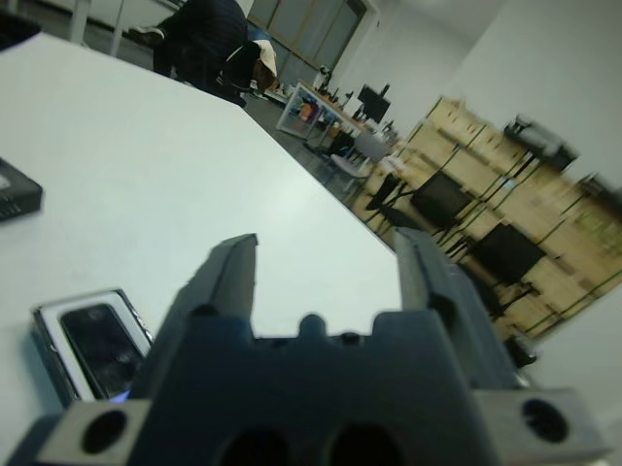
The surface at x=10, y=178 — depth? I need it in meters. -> 0.209 meters
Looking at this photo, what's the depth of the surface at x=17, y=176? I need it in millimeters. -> 214 millimeters
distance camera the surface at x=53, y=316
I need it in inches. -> 6.3 inches
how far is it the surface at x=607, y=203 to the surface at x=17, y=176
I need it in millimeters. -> 3058 millimeters
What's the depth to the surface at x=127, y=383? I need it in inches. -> 6.2 inches
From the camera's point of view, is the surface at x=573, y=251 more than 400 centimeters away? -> no
